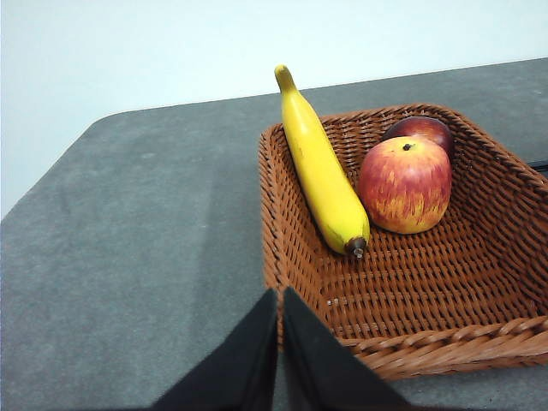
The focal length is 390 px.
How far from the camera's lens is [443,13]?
646 mm

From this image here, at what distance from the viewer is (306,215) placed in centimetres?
32.3

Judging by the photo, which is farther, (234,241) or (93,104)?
(93,104)

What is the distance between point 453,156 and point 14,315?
375 mm

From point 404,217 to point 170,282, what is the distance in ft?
0.61

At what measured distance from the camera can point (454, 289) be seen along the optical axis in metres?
0.26

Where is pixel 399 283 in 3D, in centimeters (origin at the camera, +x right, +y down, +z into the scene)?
(8.2, 5.4, 26.9)

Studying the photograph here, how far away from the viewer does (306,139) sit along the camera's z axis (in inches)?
13.68

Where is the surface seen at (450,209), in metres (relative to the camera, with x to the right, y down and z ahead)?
(0.145, 0.003, 0.333)

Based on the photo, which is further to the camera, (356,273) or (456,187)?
(456,187)

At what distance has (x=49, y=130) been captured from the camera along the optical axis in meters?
0.71

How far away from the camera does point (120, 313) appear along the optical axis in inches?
11.22

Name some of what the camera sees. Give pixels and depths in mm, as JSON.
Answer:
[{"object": "brown woven wicker basket", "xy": [480, 343], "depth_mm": 169}, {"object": "long yellow banana", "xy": [321, 172], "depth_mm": 320}, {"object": "red-and-yellow apple", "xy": [405, 184], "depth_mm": 279}, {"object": "darker red fruit", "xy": [419, 130], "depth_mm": 331}, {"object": "grey worktop", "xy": [137, 223], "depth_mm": 384}]

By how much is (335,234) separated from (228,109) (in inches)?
17.99

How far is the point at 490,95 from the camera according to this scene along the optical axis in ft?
1.88

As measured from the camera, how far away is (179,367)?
0.24 metres

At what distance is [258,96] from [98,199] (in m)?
0.37

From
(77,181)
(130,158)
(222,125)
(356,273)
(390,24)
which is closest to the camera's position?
(356,273)
